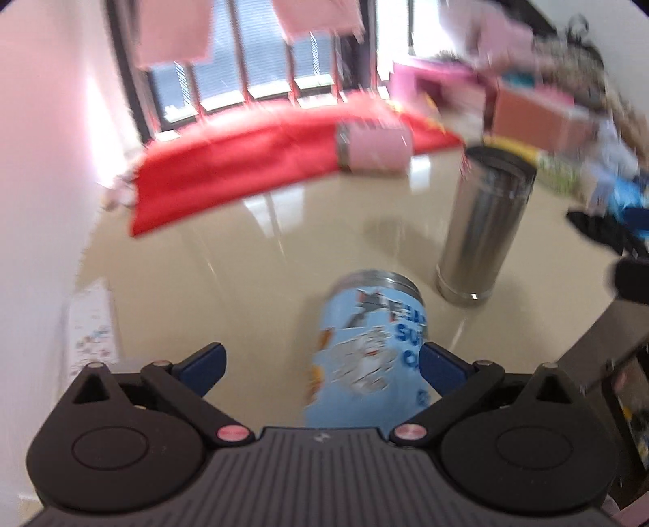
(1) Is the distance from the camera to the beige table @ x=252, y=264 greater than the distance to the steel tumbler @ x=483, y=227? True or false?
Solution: true
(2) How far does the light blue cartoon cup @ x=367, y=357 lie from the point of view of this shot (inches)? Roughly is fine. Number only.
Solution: 7
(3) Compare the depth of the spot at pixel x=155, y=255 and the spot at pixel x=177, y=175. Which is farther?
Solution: spot at pixel x=177, y=175
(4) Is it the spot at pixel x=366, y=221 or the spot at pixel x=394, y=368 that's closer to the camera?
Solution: spot at pixel x=394, y=368
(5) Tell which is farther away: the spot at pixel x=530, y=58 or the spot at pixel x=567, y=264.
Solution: spot at pixel x=530, y=58
